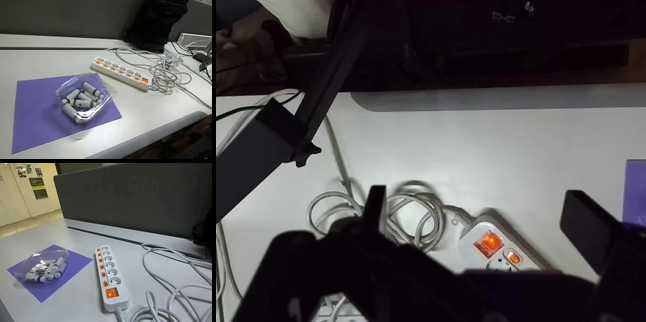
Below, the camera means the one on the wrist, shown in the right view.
<question>Estimate the red switch at (488,243)'s real width, not how big it looks in the image.</question>
<answer>3.8 cm</answer>
<question>From the camera, how far is the red switch at (488,243)?</question>
<answer>51.1 cm</answer>
